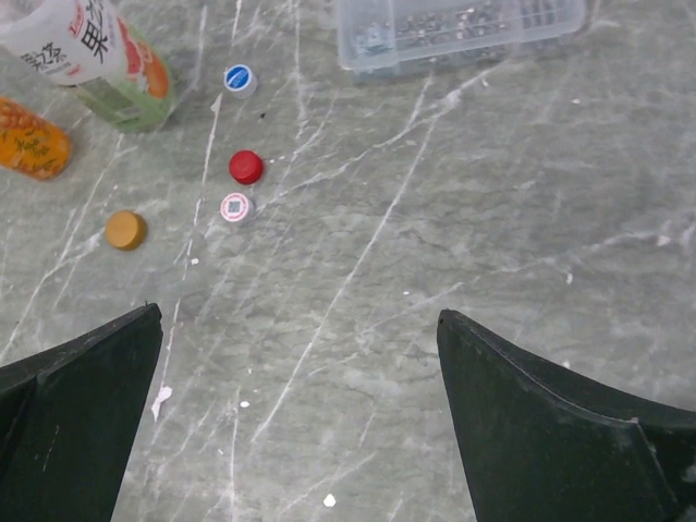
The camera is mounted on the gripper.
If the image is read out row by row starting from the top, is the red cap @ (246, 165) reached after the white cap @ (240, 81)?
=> yes
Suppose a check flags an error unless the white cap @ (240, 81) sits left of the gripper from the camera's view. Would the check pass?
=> yes
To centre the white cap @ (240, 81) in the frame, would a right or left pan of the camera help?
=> left
